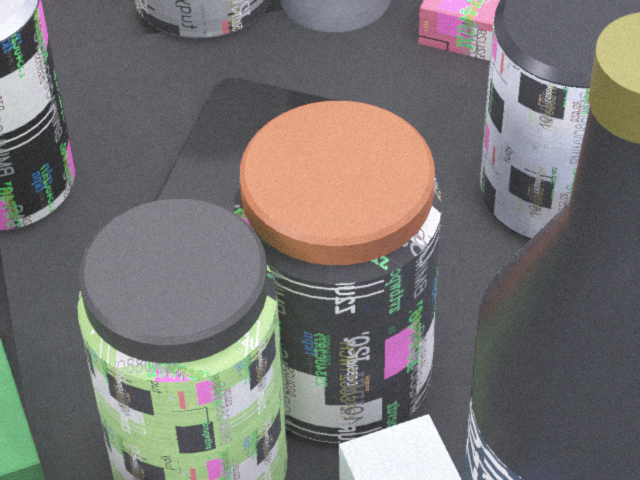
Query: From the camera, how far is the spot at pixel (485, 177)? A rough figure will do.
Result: 0.76 metres
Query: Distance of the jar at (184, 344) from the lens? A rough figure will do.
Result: 0.56 metres
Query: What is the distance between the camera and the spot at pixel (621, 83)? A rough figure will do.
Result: 0.40 metres
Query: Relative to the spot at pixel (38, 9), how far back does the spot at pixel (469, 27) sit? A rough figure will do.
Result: 0.12 metres
